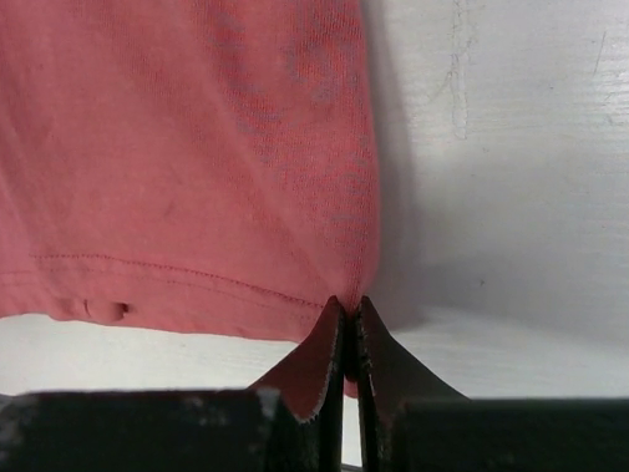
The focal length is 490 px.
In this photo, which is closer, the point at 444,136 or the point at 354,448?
the point at 354,448

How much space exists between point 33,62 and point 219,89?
7.0 cm

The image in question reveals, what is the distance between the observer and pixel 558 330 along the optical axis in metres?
0.136

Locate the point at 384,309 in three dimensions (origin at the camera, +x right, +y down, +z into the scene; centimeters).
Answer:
(2.3, 2.4, 15.8)

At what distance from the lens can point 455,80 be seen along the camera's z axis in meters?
0.116

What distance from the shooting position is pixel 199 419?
0.112 ft

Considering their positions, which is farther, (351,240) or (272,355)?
(272,355)

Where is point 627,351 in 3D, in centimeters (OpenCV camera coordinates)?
(8.9, 3.3, 13.1)

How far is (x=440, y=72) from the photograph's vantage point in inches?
4.61

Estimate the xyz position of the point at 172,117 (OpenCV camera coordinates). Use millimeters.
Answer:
(-43, -36, 153)

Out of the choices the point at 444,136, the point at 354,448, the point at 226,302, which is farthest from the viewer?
the point at 226,302

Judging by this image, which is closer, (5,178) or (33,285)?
(5,178)

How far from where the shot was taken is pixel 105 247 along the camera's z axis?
0.619 feet

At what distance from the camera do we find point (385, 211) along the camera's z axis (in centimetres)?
14.1

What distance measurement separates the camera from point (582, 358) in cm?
13.7

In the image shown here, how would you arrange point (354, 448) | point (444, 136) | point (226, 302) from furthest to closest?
point (226, 302), point (444, 136), point (354, 448)

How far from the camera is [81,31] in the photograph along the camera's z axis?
0.495ft

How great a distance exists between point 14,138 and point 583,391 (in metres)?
0.209

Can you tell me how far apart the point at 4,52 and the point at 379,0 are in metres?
0.127

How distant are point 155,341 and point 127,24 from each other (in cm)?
12.9

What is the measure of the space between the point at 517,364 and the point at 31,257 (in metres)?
0.191

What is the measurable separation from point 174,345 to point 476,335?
0.419 ft

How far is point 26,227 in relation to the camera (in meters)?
0.199
